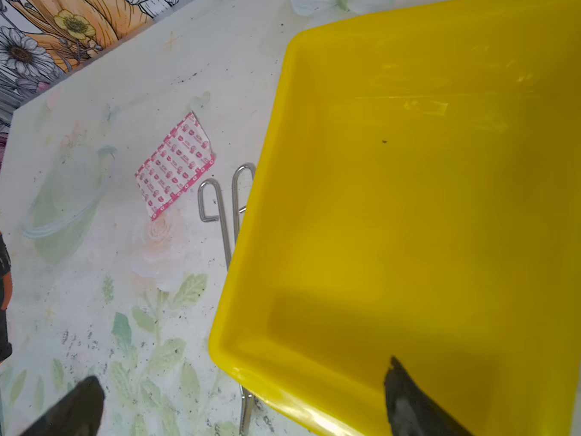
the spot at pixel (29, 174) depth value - 19.9 in
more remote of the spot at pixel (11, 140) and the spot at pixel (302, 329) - the spot at pixel (11, 140)
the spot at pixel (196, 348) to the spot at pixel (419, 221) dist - 9.2 in
